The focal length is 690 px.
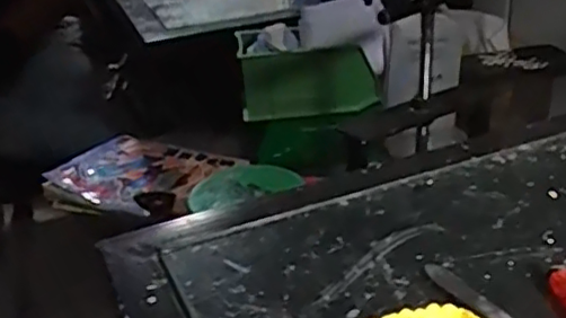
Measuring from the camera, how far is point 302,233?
45.1 centimetres

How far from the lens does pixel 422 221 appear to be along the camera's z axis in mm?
456

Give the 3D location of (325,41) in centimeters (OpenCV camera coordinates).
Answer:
(5.1, -14.0, 83.0)

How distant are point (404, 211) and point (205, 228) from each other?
13.5 centimetres

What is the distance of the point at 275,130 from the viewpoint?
860mm

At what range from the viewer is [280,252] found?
1.428 ft

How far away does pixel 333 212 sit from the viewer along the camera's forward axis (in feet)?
1.55

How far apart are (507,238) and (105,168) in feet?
2.02

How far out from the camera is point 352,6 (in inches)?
32.86

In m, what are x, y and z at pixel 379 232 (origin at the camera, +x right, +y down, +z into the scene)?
(0.062, 0.048, 0.446)

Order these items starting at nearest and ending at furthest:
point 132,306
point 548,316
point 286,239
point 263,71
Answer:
point 548,316 → point 132,306 → point 286,239 → point 263,71

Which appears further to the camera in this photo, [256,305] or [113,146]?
[113,146]

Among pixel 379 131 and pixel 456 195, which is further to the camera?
pixel 379 131

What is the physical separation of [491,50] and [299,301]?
26.52 inches

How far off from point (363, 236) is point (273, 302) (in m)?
0.08

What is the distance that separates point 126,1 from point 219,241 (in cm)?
69.7

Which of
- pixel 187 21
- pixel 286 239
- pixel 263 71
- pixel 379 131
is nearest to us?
pixel 286 239

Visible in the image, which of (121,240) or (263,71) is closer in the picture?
(121,240)

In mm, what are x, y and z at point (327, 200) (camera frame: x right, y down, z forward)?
(31, 29, 485)

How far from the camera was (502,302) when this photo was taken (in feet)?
1.25

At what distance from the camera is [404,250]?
428 mm

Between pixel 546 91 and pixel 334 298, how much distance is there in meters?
0.67

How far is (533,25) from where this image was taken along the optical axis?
95.1cm
